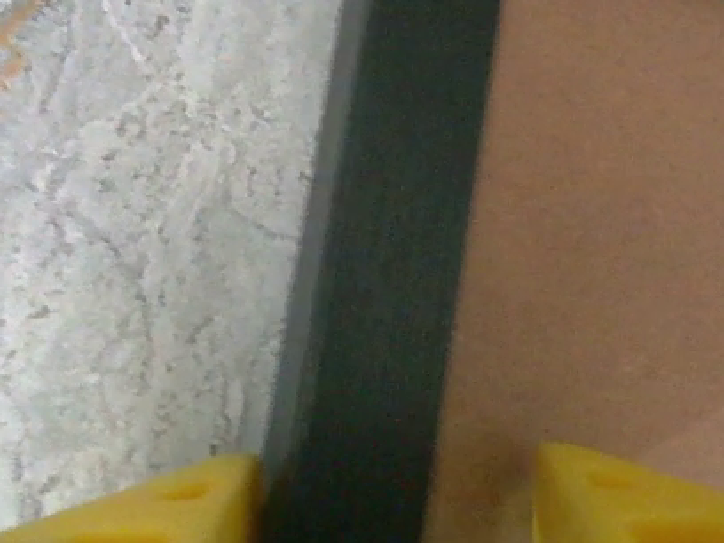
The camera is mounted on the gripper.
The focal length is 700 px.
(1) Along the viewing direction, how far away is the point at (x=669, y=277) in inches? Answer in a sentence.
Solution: Relative to the camera, the point at (x=669, y=277) sits at a depth of 4.2 inches.
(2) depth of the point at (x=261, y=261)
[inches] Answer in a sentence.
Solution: The depth of the point at (x=261, y=261) is 4.3 inches.
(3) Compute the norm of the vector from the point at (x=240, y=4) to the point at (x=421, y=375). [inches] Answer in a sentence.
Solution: Measured point to point, the point at (x=240, y=4) and the point at (x=421, y=375) are 2.5 inches apart.
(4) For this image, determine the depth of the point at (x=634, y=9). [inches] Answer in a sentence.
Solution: The distance from the camera to the point at (x=634, y=9) is 4.0 inches.
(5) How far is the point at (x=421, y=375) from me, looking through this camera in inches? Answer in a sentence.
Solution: The range from the camera to the point at (x=421, y=375) is 3.5 inches.
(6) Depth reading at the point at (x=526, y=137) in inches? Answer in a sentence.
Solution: Measured from the camera, the point at (x=526, y=137) is 3.9 inches away.
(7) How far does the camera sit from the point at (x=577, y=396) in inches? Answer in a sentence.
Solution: Looking through the camera, the point at (x=577, y=396) is about 4.1 inches away.
